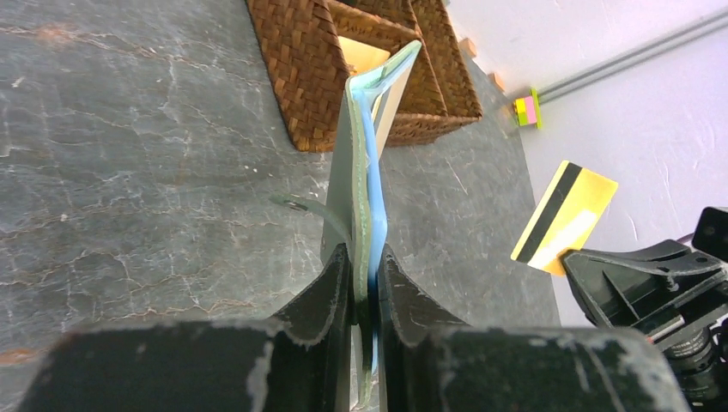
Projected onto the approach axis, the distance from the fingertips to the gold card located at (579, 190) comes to 0.105 m.
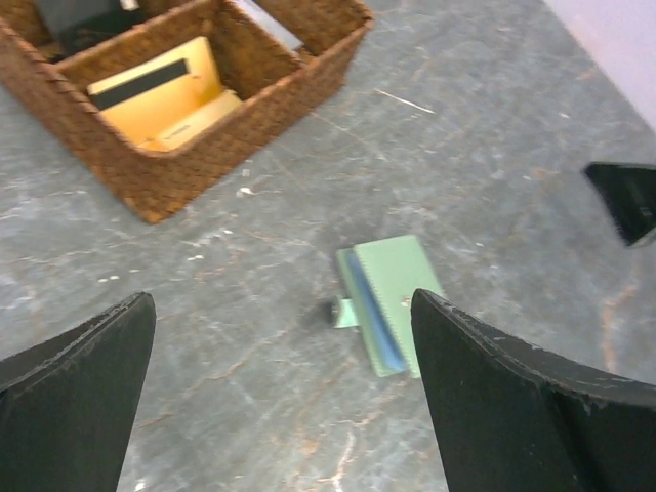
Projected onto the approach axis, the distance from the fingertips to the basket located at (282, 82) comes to 0.216 m.
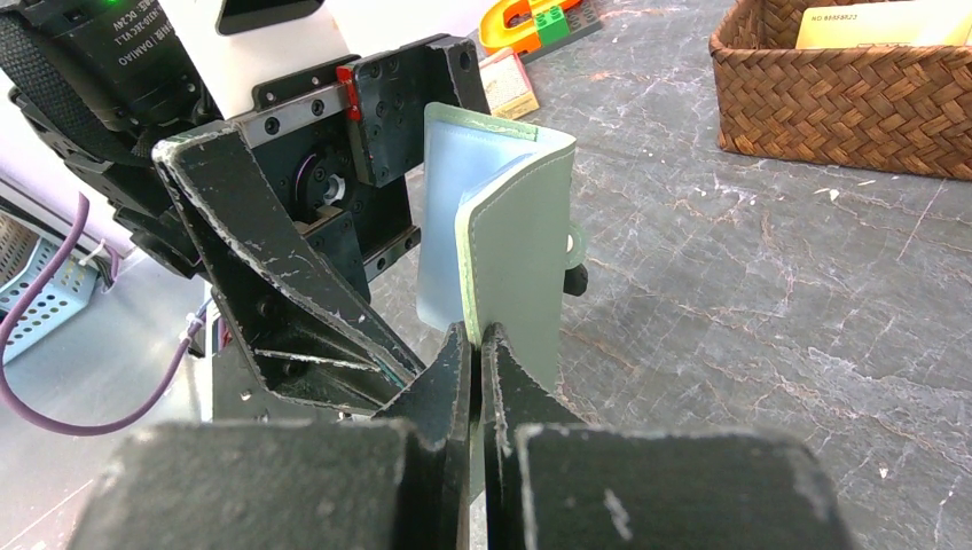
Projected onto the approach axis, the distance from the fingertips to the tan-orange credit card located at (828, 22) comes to 0.244 m.
